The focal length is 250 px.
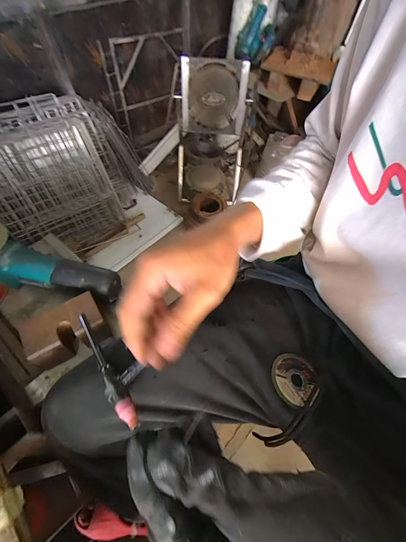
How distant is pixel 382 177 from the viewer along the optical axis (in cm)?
20.7

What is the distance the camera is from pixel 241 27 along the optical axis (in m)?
1.286

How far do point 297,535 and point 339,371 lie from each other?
22.2cm

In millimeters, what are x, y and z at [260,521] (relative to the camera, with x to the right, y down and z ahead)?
(28, 120, 118)

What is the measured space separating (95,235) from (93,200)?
16.9cm

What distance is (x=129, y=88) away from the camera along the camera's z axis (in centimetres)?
133.6

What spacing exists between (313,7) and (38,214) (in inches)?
57.23

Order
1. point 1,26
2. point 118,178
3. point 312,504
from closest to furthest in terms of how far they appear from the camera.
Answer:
point 312,504, point 1,26, point 118,178

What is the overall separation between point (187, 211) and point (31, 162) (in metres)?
0.730

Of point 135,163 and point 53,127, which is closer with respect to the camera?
point 53,127

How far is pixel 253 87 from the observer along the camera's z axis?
1.187 metres

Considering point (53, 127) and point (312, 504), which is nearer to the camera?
point (312, 504)

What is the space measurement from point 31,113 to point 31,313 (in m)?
0.939

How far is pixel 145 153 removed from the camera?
5.237 ft

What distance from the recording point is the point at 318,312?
32.5 centimetres

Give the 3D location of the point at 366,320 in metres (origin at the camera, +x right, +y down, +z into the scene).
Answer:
(0.144, 0.044, 0.217)

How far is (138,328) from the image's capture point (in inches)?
7.76

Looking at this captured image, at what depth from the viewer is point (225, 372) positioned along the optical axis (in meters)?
0.306

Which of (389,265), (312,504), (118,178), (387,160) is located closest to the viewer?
(312,504)

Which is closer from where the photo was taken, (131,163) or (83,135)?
(83,135)

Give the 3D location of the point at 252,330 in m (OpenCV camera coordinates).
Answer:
(0.065, 0.077, 0.321)

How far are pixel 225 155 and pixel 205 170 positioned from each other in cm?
37.6

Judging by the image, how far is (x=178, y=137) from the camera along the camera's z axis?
161.5cm
